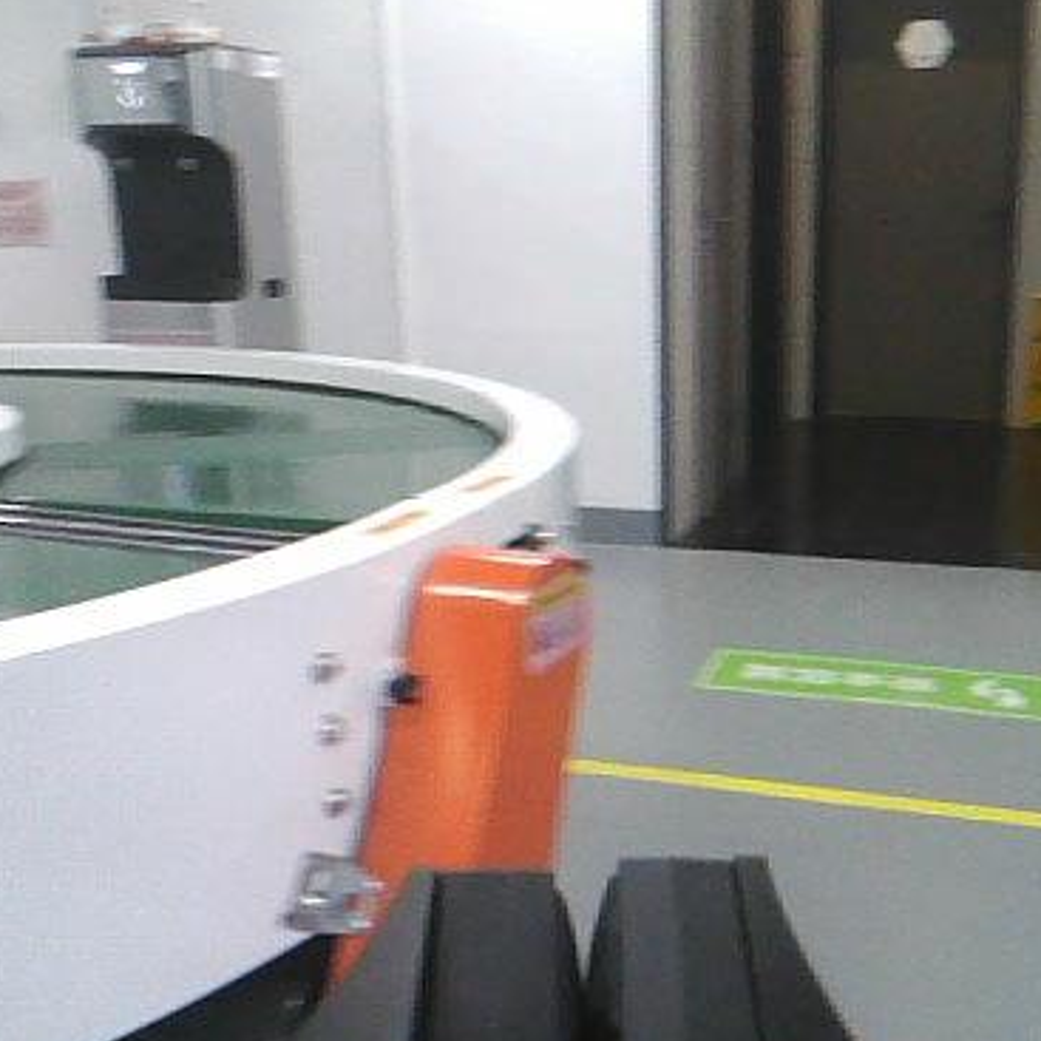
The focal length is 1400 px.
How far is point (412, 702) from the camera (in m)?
0.916
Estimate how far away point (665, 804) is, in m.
2.483
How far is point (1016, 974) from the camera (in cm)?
193.4
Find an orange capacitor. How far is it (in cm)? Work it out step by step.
Location: (497, 633)
Edge pixels: (388, 723), (565, 752)
Span in the image = √((565 - 388)² + (752 - 723)²) = 179 px
Actual span ≈ 12.5 cm
Depth = focal length × actual span / span in the image = 1400 × 12.5 / 179 = 97.8 cm
